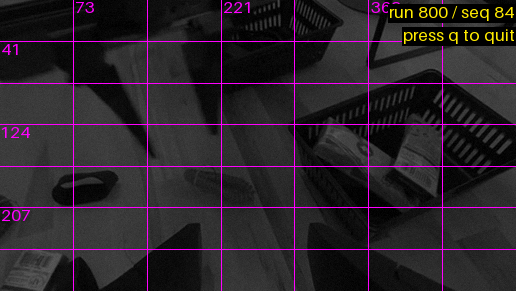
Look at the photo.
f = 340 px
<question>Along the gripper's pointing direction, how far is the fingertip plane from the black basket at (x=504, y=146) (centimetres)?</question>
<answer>approximately 16.3 centimetres</answer>
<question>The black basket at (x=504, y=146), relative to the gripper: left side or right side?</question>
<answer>right</answer>
